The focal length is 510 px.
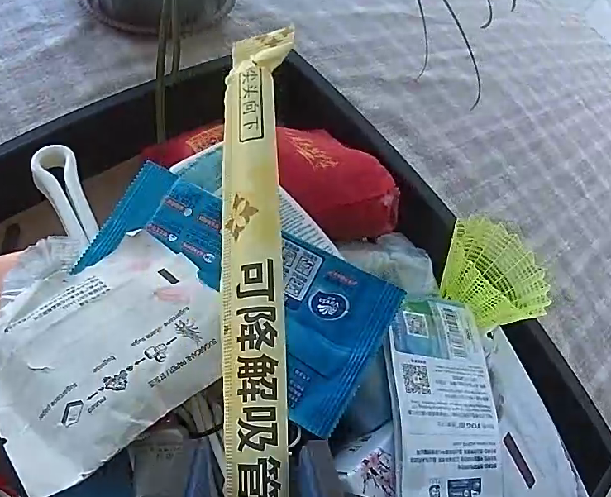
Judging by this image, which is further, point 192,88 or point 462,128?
point 462,128

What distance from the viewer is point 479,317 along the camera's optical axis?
0.242m

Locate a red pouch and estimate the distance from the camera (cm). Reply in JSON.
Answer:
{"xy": [337, 171], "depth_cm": 25.0}

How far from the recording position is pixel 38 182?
0.718ft

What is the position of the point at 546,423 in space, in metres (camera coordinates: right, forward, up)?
(0.129, 0.235, -0.087)

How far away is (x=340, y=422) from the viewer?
19.1 centimetres

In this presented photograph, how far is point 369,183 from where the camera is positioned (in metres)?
0.252

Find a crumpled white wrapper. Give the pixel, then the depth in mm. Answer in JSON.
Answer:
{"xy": [89, 365], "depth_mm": 151}

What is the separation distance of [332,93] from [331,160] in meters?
0.079

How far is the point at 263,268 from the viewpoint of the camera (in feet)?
0.399

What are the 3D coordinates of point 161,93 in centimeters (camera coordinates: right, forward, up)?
(-6.5, 22.3, 7.4)

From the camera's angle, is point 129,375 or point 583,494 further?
point 583,494

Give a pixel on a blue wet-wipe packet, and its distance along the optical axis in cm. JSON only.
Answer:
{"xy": [329, 308], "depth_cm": 19.9}

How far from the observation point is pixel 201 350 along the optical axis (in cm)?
16.6

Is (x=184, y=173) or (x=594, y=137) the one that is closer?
(x=184, y=173)

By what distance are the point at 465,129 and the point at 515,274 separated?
8.44 inches

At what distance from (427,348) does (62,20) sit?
368 mm

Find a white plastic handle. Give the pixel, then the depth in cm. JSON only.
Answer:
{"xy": [60, 183], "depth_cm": 22.3}

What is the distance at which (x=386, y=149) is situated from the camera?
0.992 feet

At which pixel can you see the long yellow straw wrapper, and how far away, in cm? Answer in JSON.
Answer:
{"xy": [255, 357], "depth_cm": 11.3}

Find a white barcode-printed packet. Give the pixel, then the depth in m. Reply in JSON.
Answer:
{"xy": [445, 407], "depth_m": 0.196}

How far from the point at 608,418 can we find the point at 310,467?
0.334 m

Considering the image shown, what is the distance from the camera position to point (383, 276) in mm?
270
